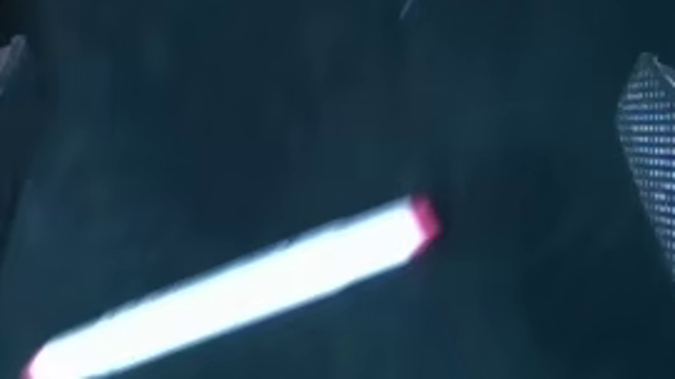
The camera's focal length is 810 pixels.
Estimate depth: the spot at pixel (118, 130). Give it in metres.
I'd estimate 0.264 m.
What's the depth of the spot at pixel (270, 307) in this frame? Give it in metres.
The depth is 0.278 m.
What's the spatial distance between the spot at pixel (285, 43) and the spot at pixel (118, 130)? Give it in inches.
~2.5 in
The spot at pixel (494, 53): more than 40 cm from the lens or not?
Nope.
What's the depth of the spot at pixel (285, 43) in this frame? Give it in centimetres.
The spot at pixel (285, 43) sits about 24.6 cm away.
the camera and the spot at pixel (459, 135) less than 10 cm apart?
Nope.
